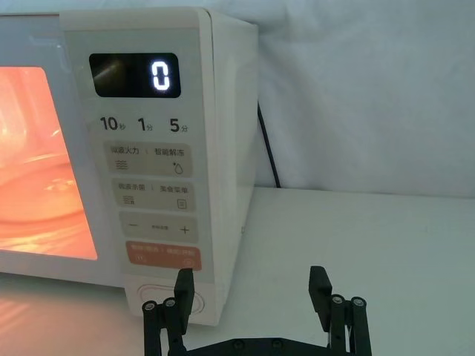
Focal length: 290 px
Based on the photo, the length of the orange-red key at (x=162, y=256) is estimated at 0.057m.
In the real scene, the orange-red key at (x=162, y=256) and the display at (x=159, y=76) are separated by 0.128m, point to point.
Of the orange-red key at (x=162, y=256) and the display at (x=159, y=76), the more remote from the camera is the orange-red key.
